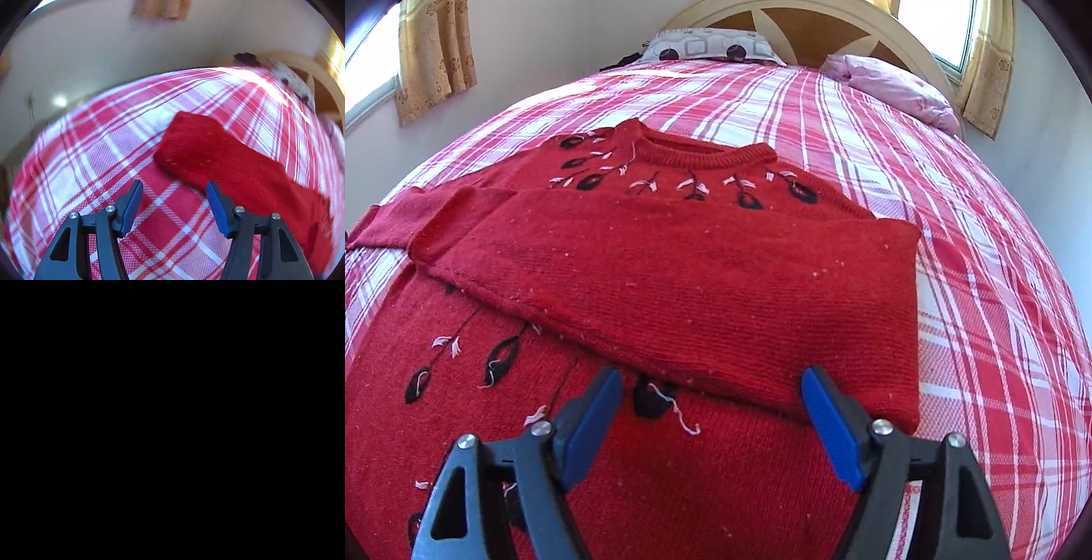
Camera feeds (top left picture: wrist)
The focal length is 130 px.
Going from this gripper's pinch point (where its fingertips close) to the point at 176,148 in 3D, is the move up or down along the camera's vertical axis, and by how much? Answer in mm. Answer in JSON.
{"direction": "up", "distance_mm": 35}

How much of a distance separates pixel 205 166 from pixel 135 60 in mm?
1064

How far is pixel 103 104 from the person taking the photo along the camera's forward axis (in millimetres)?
207

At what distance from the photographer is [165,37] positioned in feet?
2.672

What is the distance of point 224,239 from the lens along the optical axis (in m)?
0.118

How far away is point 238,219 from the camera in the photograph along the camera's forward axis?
0.214 feet

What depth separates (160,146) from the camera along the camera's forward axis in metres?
0.157

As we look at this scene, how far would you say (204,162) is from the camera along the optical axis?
0.523ft

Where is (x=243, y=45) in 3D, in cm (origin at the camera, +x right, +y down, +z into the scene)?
(88.2, -130.7, 111.7)

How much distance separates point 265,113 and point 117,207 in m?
0.384

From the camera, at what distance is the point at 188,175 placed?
0.150 metres

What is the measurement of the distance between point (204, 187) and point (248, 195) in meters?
0.068

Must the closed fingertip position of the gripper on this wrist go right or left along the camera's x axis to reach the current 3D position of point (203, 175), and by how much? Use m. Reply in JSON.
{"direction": "right", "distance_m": 0.036}

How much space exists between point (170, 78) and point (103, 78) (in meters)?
0.807

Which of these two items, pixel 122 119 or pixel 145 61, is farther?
pixel 145 61

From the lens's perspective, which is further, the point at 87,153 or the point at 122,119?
the point at 122,119

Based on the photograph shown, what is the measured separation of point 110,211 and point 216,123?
179mm

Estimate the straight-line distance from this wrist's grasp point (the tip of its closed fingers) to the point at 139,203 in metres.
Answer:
0.043

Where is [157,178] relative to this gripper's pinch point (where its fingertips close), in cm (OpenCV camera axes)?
(-1.8, 0.0, 1.5)

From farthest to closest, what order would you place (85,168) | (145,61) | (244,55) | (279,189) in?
(244,55) > (145,61) > (279,189) > (85,168)

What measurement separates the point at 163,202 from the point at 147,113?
0.135 metres

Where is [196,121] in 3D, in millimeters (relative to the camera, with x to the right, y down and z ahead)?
(32, -38, 182)

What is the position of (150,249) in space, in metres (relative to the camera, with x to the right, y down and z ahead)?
(-0.024, 0.100, 0.102)

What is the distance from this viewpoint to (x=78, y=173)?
12.5 centimetres

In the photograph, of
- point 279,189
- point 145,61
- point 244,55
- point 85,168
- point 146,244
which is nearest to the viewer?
point 146,244

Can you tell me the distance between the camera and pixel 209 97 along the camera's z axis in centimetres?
25.9

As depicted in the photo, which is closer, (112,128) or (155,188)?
(155,188)
